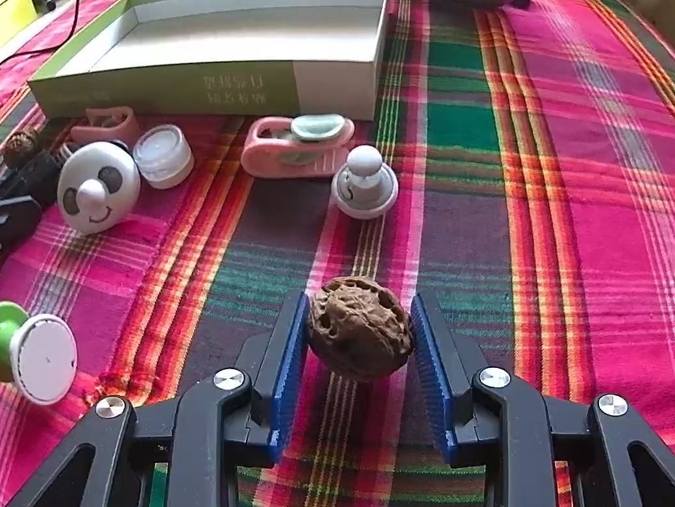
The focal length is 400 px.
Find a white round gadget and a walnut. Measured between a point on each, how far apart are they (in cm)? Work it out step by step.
White round gadget: at (43, 348), depth ≈ 10.1 cm
Walnut: at (360, 336), depth ≈ 9.9 cm
Gap across the image ≈ 11.2 cm
Depth gap = 10.1 − 9.9 = 0.2 cm
Straight-line distance = √(gap across the image² + depth gap²) = √(11.2² + 0.2²) = 11.2 cm
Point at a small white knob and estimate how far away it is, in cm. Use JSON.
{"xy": [364, 160], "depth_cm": 14.1}
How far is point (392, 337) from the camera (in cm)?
10.1
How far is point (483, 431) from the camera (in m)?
0.06
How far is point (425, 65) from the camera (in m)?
0.24
